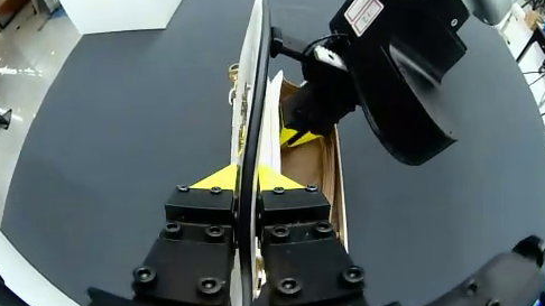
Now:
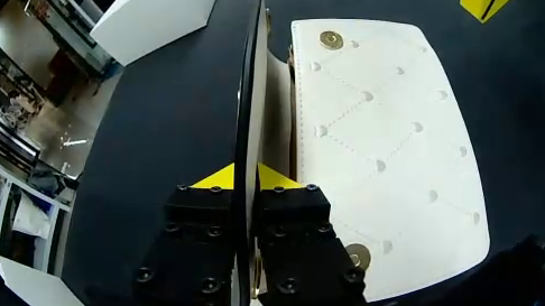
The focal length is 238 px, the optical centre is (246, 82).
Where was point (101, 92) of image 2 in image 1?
[47, 32]
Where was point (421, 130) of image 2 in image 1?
hidden
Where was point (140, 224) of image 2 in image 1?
[82, 193]
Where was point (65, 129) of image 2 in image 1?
[0, 55]
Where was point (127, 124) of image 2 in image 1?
[77, 99]
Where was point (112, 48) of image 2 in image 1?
[75, 15]
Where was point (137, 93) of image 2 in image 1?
[90, 70]
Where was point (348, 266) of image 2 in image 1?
on the gripper
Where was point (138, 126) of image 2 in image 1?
[87, 104]
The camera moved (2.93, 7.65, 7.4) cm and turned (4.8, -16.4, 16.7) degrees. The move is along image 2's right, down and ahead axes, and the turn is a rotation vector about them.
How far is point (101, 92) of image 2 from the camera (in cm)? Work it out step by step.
In image 1: (47, 32)
Lens distortion: too large to triangulate
Depth by eye ≈ 294.8 cm
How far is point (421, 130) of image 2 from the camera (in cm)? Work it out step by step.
In image 1: hidden, so can't triangulate
Depth by eye ≈ 11.0 cm
